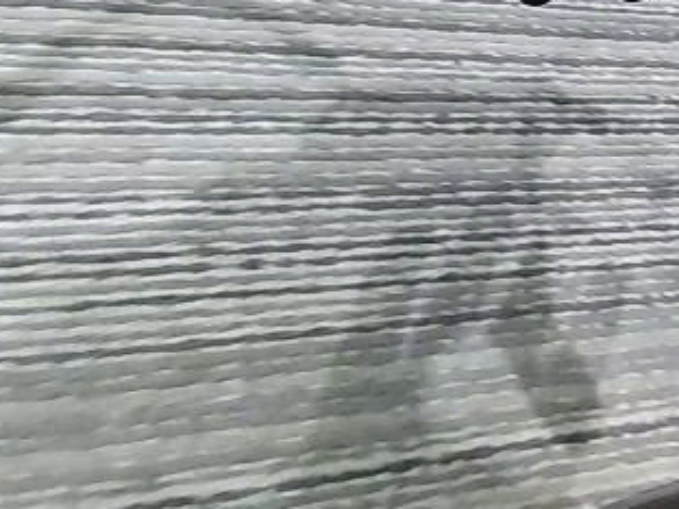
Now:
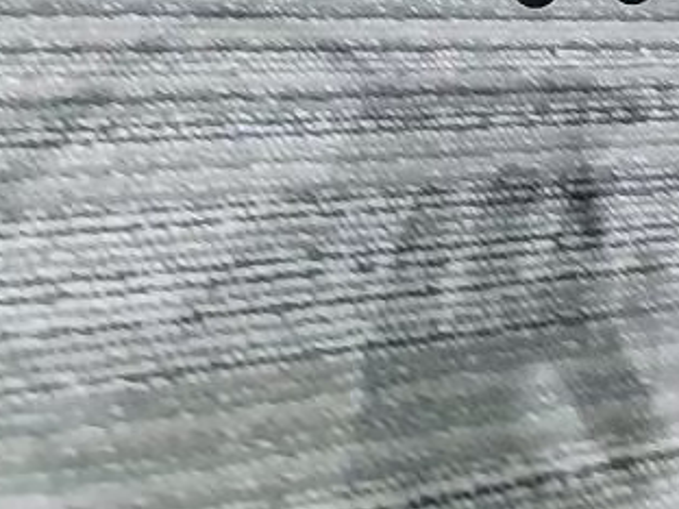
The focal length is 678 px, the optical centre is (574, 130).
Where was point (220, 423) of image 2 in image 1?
[100, 406]
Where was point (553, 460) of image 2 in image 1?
[422, 451]
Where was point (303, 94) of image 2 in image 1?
[206, 93]
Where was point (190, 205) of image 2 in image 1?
[83, 197]
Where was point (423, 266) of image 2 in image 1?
[312, 265]
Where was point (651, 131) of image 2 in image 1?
[547, 146]
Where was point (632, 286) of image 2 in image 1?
[513, 291]
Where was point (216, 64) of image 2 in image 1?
[120, 59]
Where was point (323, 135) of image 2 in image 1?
[222, 135]
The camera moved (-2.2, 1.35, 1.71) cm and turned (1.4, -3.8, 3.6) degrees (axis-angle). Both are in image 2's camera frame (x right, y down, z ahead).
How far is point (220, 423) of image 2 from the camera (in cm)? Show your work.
Same point in image 1: (100, 406)
Lens distortion: small
With the camera's turn undone = (100, 406) rotated by (-1.4, 3.8, -3.6) degrees = (177, 441)
Parallax in x = 177 - 220 = -43 px
Pixels from centre = 177 - 574 = -397 px
Depth = (focal length · move right - pixels from centre · move ahead) / parallax = (678 · (-2.2) - (-397) · 1.71) / (-43) = (-1491.6 - (-678.87)) / (-43) = -812.73 / (-43) = 18.9 cm
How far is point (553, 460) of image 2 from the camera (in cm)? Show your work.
Same point in image 1: (422, 451)
Lens distortion: small
With the camera's turn undone = (422, 451) rotated by (-1.4, 3.8, -3.6) degrees = (488, 475)
Parallax in x = 488 - 553 = -65 px
Pixels from centre = 488 - 574 = -86 px
Depth = (focal length · move right - pixels from centre · move ahead) / parallax = (678 · (-2.2) - (-86) · 1.71) / (-65) = (-1491.6 - (-147.06)) / (-65) = -1344.54 / (-65) = 20.7 cm
